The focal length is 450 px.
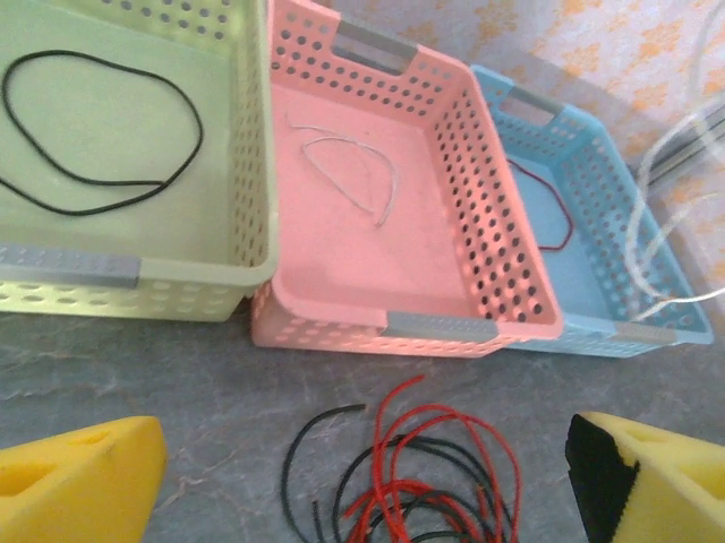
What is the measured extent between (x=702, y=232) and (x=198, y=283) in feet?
2.54

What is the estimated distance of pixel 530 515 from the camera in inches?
12.76

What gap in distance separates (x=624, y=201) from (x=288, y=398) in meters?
0.43

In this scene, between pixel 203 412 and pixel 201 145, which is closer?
pixel 203 412

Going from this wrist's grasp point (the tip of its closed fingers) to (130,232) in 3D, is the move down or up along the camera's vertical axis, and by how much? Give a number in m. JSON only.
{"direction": "up", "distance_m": 0.061}

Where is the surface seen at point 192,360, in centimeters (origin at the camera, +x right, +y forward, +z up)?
(-10.1, 27.1, -5.4)

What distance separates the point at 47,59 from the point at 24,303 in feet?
0.68

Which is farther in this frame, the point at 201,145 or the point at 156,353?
the point at 201,145

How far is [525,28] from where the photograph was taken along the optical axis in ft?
1.73

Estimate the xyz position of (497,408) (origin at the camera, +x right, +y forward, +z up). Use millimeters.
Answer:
(114, 358, -110)

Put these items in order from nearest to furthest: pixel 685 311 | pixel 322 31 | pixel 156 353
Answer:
pixel 156 353 → pixel 322 31 → pixel 685 311

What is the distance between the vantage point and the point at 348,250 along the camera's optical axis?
364mm

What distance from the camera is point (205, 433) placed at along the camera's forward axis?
255 millimetres

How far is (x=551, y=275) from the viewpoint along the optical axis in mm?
475

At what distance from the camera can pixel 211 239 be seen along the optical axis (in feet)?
1.03

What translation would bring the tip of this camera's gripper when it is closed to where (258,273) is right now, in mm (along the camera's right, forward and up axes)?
(-50, 129, 34)

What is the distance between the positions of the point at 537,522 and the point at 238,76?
416 mm

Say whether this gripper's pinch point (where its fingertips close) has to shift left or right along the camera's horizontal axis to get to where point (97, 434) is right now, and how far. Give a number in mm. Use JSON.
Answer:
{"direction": "left", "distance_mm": 49}

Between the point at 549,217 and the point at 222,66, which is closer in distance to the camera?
the point at 222,66

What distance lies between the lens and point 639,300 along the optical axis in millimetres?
462

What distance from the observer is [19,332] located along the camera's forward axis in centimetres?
23.8

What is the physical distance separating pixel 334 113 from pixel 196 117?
0.14 meters

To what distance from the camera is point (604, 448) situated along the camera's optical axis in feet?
0.26

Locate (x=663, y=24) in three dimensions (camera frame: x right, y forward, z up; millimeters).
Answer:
(373, 538, 302)

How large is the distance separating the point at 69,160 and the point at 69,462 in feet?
0.94

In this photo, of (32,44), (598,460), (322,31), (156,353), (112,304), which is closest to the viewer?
(598,460)

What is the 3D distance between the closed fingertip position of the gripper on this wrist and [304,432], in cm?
19.7
